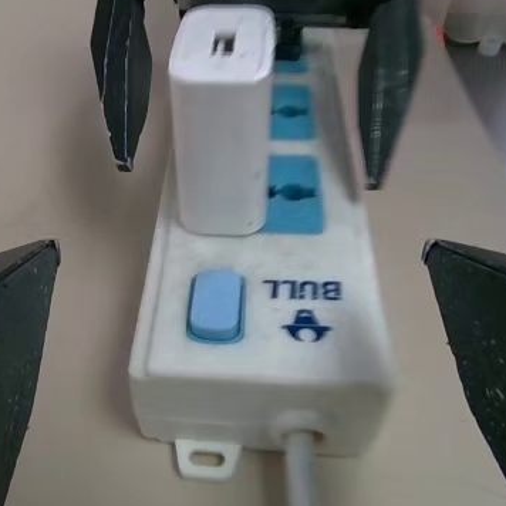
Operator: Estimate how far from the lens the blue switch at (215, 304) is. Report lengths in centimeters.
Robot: 12.4 cm
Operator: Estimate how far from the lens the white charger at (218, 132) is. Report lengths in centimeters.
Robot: 11.9 cm
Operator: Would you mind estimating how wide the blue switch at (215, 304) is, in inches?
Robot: 0.5 in
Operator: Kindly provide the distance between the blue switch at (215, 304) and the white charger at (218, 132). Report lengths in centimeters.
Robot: 3.8 cm
